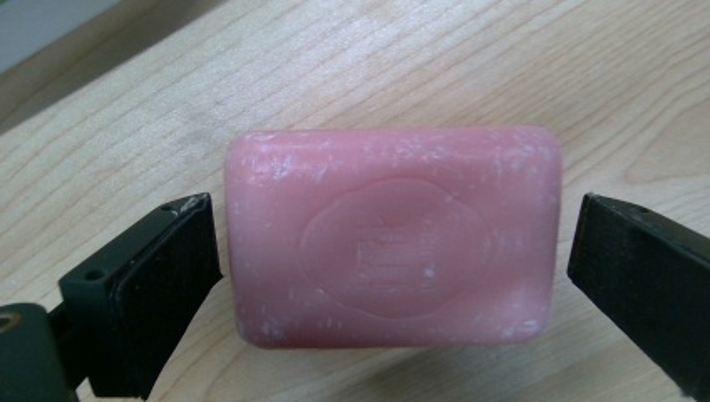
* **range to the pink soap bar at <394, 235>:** 7.2 cm.
